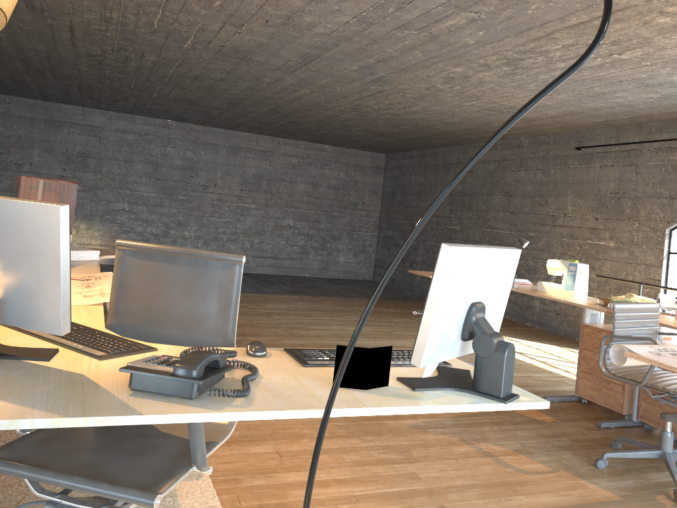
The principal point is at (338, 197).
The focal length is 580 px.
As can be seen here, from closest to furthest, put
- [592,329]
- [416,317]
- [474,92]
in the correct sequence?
[592,329], [474,92], [416,317]

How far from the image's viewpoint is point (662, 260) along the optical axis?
5.97m

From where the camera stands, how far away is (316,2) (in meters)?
3.76

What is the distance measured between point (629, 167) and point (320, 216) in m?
6.17

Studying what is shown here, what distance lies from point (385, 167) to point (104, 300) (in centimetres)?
994

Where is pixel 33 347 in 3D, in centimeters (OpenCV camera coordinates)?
(-80, 39, 153)

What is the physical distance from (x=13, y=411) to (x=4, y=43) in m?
5.77

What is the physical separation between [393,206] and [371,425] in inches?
324

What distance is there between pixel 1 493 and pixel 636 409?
11.8 feet

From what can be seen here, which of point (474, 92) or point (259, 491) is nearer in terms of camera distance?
point (259, 491)

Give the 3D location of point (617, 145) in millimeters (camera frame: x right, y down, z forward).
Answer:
(3175, -586, 6649)

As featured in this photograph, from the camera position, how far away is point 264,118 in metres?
8.93

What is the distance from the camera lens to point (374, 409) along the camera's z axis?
4.39 ft

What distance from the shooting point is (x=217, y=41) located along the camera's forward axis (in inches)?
194

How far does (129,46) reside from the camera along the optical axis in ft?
17.7

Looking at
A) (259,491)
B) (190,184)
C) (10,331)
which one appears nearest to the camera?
(10,331)

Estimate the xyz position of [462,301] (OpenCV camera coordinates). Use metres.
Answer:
(0.32, 0.27, 1.52)

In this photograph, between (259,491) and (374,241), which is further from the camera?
(374,241)

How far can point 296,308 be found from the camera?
7.01 metres

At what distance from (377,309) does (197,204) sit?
14.5ft

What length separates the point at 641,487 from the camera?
2.85 m

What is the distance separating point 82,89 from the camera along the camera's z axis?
8037 millimetres

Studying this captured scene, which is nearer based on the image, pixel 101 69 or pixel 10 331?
pixel 10 331
